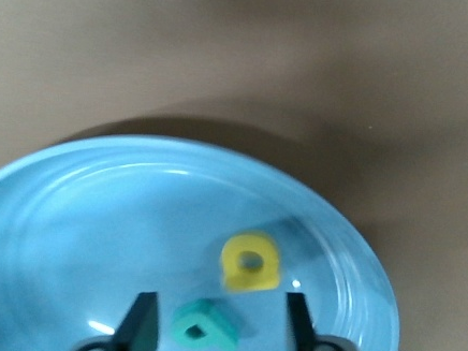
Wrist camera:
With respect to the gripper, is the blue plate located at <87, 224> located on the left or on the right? left
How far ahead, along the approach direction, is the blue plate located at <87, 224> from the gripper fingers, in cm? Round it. 2
